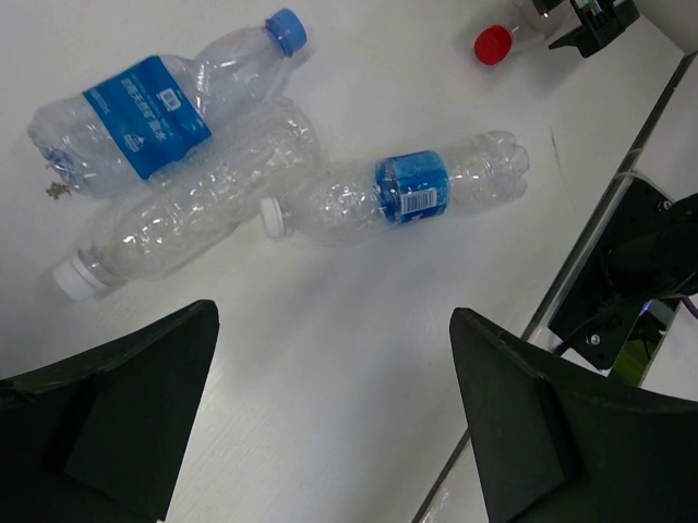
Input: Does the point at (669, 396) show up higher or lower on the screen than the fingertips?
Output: lower
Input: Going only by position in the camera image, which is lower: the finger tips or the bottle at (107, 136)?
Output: the finger tips
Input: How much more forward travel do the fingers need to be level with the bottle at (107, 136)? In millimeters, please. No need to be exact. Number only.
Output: 177
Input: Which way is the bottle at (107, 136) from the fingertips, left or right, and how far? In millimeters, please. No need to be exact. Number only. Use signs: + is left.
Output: 166
